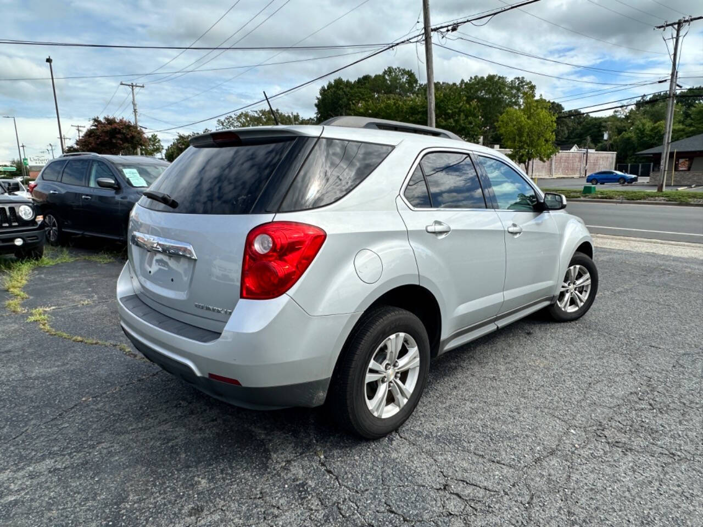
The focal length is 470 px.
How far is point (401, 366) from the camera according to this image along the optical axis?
2672 millimetres

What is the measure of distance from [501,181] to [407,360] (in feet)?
5.75

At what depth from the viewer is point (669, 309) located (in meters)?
5.00

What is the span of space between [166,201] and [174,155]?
5558 cm

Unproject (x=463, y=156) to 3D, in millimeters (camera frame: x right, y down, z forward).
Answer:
(802, -762, 3352)

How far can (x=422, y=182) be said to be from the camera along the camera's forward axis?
290 cm

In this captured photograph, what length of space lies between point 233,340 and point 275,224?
1.86ft

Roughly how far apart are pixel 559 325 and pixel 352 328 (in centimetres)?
296

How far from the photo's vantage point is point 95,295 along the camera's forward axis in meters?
5.70

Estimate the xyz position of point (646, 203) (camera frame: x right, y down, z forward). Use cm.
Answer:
(1450, -293, 2311)

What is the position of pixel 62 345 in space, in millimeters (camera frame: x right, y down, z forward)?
(-2501, 707, 4070)

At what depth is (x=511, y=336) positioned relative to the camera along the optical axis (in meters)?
4.27

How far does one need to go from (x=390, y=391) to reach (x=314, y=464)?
22.8 inches

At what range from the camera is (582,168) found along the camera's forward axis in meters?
70.1

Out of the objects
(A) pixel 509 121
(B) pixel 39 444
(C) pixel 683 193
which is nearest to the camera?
(B) pixel 39 444

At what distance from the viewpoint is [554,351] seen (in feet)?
12.8

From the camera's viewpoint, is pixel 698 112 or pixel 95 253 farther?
pixel 698 112

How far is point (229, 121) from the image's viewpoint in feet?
182

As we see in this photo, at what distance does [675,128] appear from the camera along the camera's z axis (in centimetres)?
6850

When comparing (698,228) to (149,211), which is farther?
(698,228)

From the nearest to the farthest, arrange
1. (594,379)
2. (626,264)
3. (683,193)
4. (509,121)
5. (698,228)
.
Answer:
(594,379), (626,264), (698,228), (683,193), (509,121)

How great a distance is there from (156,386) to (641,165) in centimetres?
7815

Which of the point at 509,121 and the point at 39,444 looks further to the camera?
the point at 509,121
